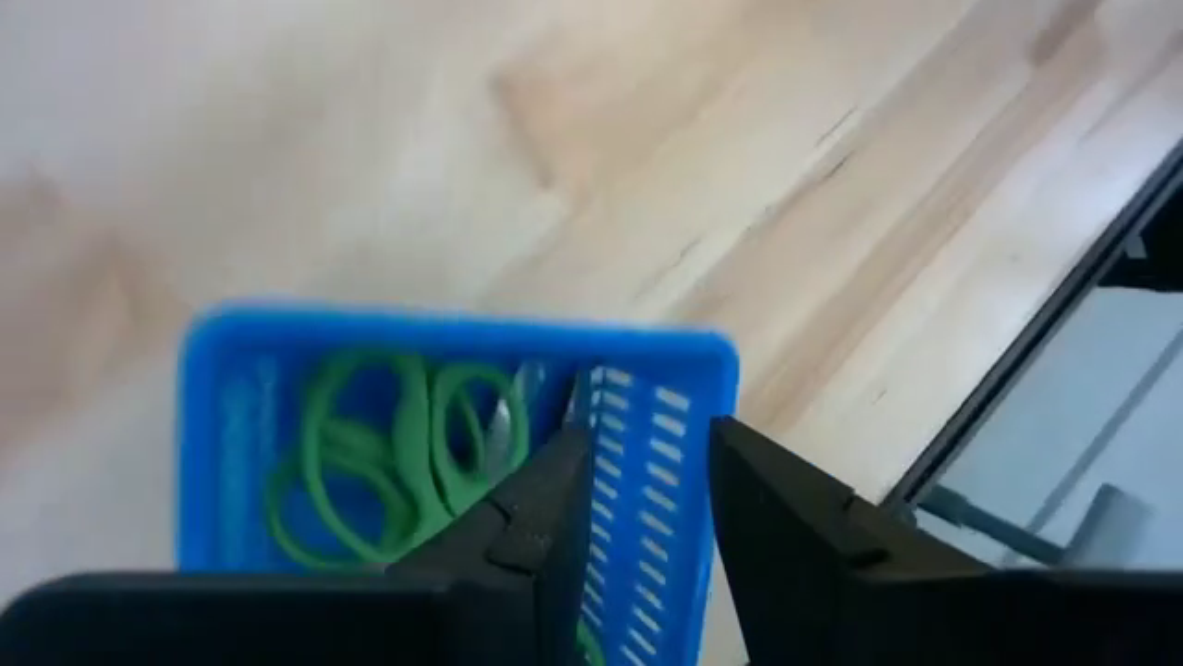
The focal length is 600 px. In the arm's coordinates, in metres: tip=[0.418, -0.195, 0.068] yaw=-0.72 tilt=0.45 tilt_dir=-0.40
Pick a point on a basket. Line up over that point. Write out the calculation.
Basket: pixel (655, 376)
Where the gripper would land: (526, 357)
Offset right in the image ≈ 0.028 m
Offset up in the image ≈ -0.003 m
Image right, in the arm's axes = (cos(yaw), sin(yaw)) = (cos(-0.72), sin(-0.72)) = (0.752, -0.659)
Image up, in the arm's axes = (-sin(yaw), cos(yaw)) = (0.659, 0.752)
Move = offset right × image right + offset up × image up = 0.028 × (0.752, -0.659) + (-0.003) × (0.659, 0.752) = (0.019, -0.021) m
Target = tip + move = (0.418, -0.195) + (0.019, -0.021) = (0.437, -0.216) m
Distance to move = √(0.019² + (-0.021)²) = 0.028 m
Lined up to begin with (within 0.02 m)? 0.028 ≥ 0.02, so no
